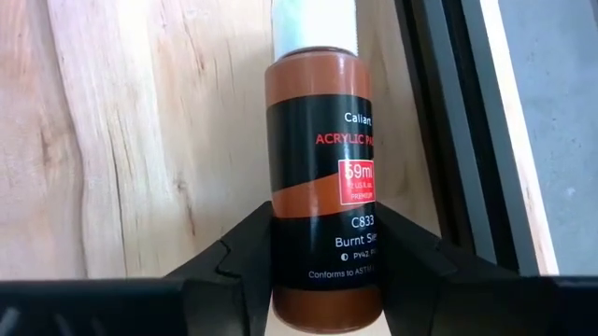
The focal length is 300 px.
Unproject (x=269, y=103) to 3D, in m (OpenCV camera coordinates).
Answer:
(-0.009, -0.019, 0.094)

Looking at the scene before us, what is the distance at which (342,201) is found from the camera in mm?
84

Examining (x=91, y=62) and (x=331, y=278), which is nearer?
(x=331, y=278)

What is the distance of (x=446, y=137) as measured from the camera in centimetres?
10.5

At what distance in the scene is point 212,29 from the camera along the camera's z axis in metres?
0.118

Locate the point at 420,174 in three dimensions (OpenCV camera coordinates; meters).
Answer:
(0.047, 0.004, 0.117)

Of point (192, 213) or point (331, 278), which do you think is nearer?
point (331, 278)

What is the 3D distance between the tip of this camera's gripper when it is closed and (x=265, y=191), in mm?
25

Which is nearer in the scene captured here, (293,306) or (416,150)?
(293,306)

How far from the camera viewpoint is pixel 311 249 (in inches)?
3.26

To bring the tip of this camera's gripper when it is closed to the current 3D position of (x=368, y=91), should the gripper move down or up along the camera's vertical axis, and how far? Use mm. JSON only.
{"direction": "up", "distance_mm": 41}

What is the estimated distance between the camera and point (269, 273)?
0.271 ft

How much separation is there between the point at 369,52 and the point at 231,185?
0.075 m

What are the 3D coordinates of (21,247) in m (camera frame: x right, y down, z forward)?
(-0.101, 0.030, 0.110)

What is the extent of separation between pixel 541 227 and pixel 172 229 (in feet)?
0.454

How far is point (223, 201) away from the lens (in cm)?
11.4

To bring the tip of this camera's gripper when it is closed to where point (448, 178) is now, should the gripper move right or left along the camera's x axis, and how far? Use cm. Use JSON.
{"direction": "right", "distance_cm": 4.3}

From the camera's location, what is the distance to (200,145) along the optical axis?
0.115 m

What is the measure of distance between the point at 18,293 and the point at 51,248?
0.098m

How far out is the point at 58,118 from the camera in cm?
11.3

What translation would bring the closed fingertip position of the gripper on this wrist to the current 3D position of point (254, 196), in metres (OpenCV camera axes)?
(-0.027, -0.007, 0.005)

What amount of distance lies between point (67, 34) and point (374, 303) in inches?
5.72

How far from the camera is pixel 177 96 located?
116mm

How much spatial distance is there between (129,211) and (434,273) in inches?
4.08

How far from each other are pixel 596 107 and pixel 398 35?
1.972 feet
